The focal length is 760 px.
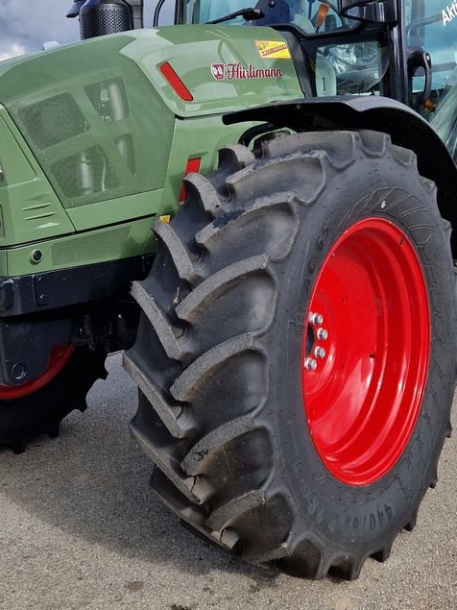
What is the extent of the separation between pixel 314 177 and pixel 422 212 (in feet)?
1.82

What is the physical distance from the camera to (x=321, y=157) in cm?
204

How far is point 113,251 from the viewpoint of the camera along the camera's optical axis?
7.81 ft

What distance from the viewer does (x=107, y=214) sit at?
7.68 ft

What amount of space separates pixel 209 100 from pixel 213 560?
56.8 inches

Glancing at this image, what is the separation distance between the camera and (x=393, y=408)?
8.25 ft

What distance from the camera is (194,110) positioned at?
96.8 inches

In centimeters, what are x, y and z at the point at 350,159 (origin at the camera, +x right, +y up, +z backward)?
(35, 41, -213)

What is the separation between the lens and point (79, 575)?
228cm

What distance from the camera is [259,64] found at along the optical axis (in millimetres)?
2767

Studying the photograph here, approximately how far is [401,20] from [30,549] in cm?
234

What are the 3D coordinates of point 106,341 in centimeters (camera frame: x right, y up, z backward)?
(-40, -12, -254)

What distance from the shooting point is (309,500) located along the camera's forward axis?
1.98m

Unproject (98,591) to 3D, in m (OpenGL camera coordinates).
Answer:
(-0.36, -0.78, -2.20)

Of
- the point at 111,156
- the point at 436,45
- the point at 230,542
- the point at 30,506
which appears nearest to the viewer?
the point at 230,542

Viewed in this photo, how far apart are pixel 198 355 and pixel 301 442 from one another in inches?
14.3

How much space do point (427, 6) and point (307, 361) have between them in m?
1.78

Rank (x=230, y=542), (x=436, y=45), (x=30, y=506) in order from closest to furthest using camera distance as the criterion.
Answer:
(x=230, y=542)
(x=30, y=506)
(x=436, y=45)

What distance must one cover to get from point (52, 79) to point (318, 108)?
31.9 inches

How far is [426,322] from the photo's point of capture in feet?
8.27

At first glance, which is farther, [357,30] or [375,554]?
[357,30]

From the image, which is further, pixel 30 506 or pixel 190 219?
pixel 30 506

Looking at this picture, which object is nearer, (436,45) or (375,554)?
(375,554)
